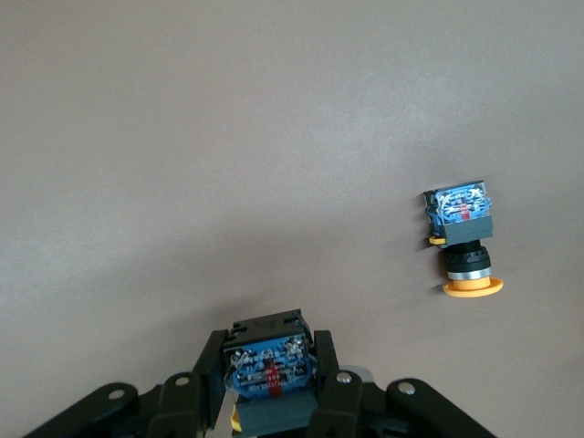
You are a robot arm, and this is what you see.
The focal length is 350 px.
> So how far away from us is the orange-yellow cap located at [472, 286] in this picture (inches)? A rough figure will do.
About 9 inches
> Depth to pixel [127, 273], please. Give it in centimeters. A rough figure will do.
About 28 centimeters
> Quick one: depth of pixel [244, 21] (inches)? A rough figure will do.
About 10 inches
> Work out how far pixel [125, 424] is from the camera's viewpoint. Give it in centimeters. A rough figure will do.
About 10 centimeters
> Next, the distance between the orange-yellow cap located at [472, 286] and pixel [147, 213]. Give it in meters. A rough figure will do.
About 0.24 meters
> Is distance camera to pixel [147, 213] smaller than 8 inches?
No
